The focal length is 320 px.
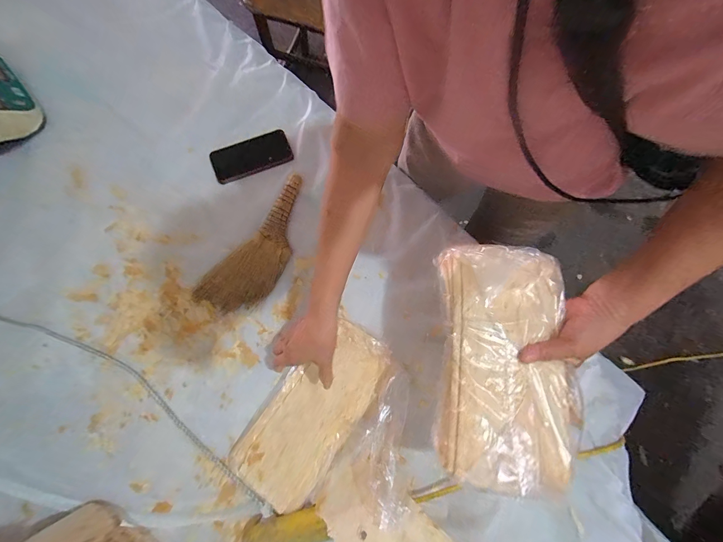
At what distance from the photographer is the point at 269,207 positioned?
0.649m

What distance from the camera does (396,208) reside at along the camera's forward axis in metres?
0.646

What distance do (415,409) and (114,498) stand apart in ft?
1.724

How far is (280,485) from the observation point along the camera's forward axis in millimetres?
516

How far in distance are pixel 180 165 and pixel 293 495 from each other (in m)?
0.651

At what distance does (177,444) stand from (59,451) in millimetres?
199

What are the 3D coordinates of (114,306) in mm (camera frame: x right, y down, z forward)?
(-460, 66, 593)

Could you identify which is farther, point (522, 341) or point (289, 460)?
point (289, 460)

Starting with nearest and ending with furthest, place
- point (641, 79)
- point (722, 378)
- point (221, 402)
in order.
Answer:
point (641, 79) < point (221, 402) < point (722, 378)

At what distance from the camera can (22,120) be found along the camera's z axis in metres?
0.622

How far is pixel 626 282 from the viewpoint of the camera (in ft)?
1.184

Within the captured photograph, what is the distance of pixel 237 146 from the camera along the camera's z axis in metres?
0.666

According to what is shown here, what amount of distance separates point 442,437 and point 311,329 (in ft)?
0.697

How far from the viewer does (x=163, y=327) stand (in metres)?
0.585

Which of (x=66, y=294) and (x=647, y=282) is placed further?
(x=66, y=294)

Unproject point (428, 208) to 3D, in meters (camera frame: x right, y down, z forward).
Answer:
(0.138, -0.129, 0.657)

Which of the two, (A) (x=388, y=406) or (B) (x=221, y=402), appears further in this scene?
(B) (x=221, y=402)

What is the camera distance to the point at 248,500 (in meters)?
0.529

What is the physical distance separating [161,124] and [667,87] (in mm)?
778

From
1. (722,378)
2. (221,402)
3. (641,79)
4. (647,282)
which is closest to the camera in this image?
(641,79)

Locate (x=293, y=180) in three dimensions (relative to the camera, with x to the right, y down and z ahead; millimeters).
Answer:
(-137, -181, 636)

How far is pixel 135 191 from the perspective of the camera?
629 mm

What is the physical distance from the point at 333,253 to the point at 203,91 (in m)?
0.538
